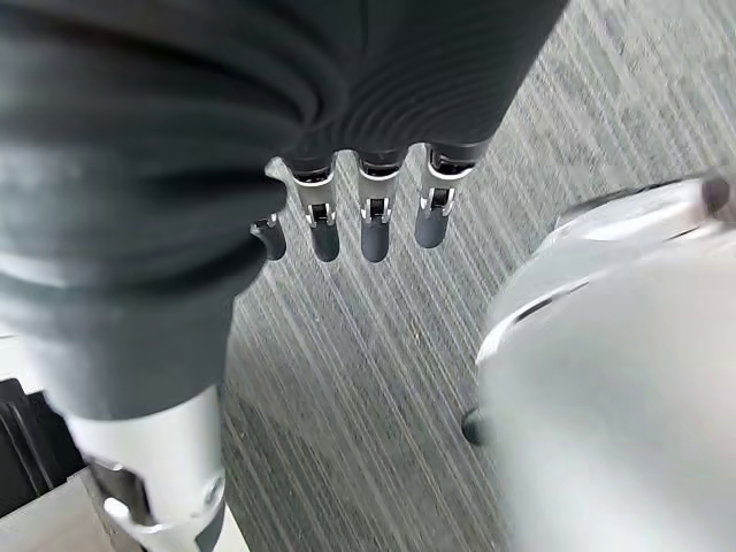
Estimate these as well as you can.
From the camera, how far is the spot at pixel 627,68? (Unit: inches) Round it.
approximately 20 inches
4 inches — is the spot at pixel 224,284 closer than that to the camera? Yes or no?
yes
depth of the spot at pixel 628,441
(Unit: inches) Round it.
approximately 7 inches
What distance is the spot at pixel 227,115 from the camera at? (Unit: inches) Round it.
approximately 2 inches
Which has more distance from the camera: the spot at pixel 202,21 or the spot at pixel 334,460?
the spot at pixel 334,460
